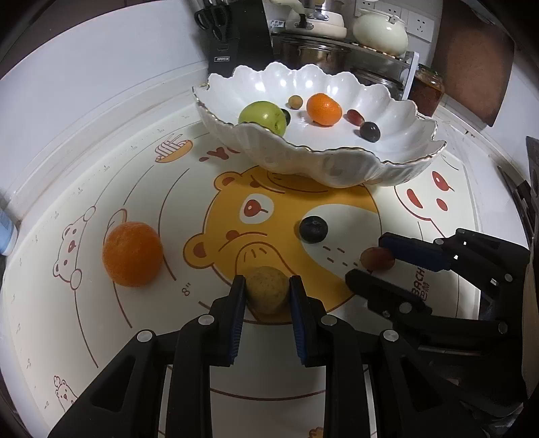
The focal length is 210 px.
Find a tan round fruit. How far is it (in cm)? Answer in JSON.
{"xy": [266, 283], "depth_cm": 11.0}
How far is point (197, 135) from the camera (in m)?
0.241
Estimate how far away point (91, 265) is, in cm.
13.3
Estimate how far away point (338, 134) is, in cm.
23.3
